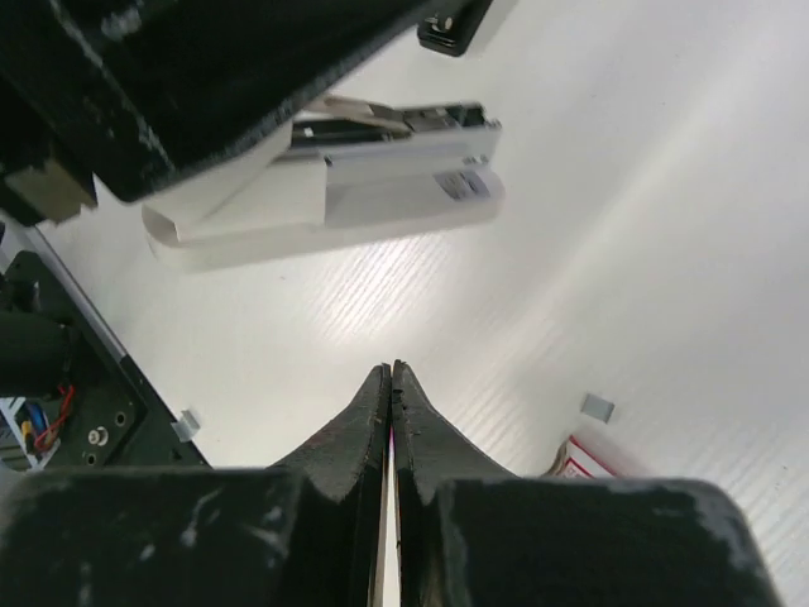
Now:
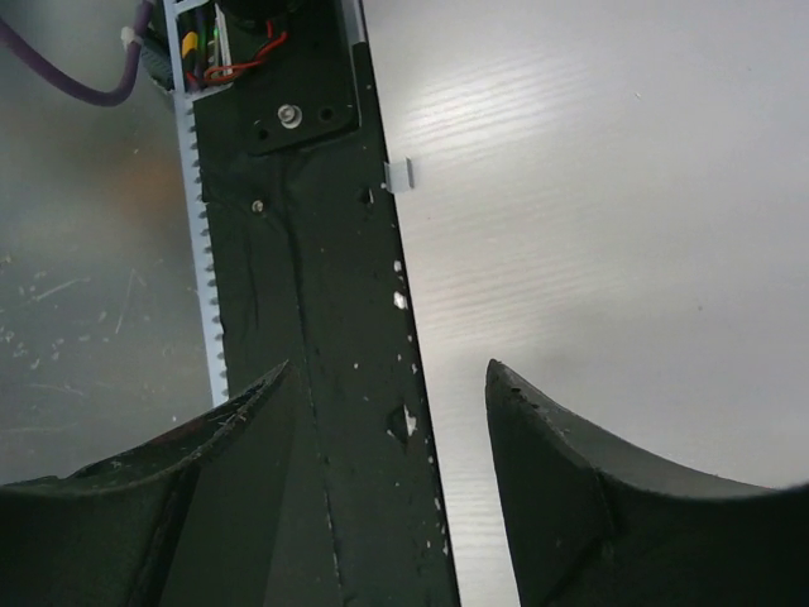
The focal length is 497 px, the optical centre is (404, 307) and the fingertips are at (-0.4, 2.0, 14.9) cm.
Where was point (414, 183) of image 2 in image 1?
[198, 424]
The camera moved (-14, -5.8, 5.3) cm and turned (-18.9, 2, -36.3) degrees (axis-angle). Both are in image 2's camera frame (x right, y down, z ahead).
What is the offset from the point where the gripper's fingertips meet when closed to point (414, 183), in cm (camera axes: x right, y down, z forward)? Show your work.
Match in image 1: (198, 424)
Lens distortion: small
Without the rotation = (198, 424) rotated by (18.9, -2, 36.3) degrees = (195, 114)
Parallax in x = 195 - 414 = -219 px
Pixels from centre = 195 - 404 = -209 px
Depth = (focal length × move right - pixels from centre × move ahead) / parallax = (497 × (-14) - (-209) × 5.3) / (-219) = (-6958 - (-1107.7)) / (-219) = -5850.3 / (-219) = 26.7 cm
Right of the camera = (x - centre x) × depth / focal length = (414 - 404) × 26.7 / 497 = 0.5 cm
Down from the camera = (y - centre y) × depth / focal length = (183 - 307) × 26.7 / 497 = -6.7 cm
From the fingertips = (right, down, depth) - fingertips = (0.5, -6.7, 26.7) - (-0.4, 2.0, 14.9) = (0.9, -8.7, 11.8) cm
Is that point where the fingertips would close? no
